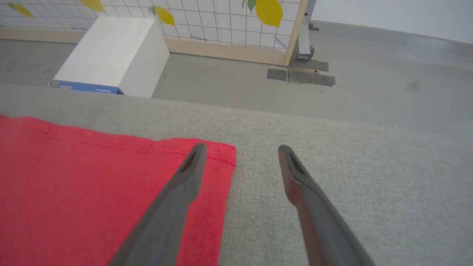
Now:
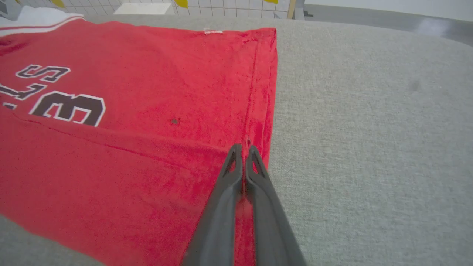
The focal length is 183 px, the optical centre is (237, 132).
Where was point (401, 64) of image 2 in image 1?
[436, 250]
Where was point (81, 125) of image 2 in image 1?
out of view
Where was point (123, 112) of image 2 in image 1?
out of view
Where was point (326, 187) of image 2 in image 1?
out of view
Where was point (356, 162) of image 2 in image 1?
out of view
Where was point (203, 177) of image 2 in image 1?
out of view
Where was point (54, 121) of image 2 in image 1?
out of view
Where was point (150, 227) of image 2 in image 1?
out of view
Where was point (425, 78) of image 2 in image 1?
out of view
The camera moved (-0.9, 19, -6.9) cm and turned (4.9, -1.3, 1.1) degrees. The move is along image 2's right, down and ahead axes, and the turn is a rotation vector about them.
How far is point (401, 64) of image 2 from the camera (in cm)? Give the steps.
Match in image 1: (436, 250)
Lens distortion: too large to triangulate
Estimated depth ≈ 20.4 cm
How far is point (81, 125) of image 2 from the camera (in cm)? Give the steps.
Match in image 1: out of view, so can't triangulate
Estimated depth ≈ 15.4 cm
